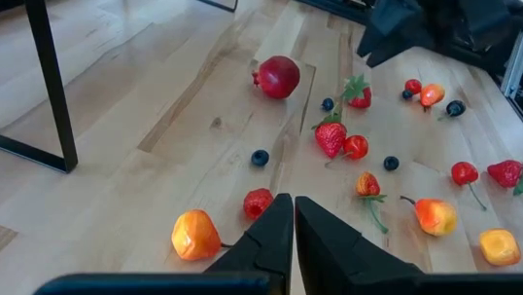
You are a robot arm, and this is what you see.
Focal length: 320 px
How far does the TCP still need to travel forward to reach the level of the pomegranate at 276,77? Round it.
Answer: Estimated 27 cm.
Self-check: in my camera frame, up or down to aim at the pomegranate at 276,77?
Answer: Needs to go up.
